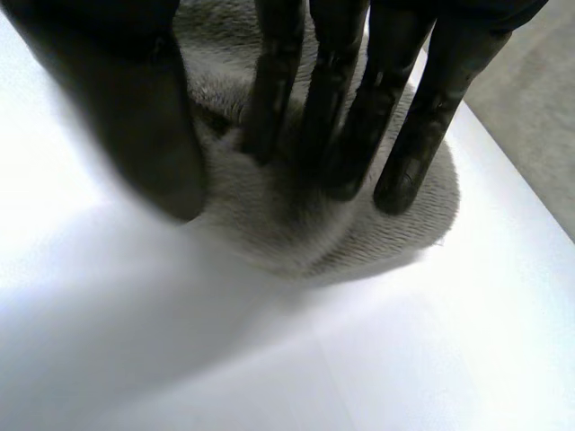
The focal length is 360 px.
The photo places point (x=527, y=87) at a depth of 558 mm.
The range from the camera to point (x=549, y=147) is 543 mm.
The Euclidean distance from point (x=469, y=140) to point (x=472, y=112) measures 140 mm.
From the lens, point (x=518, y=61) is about 563 mm away.
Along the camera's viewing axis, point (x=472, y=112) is 617 mm out.
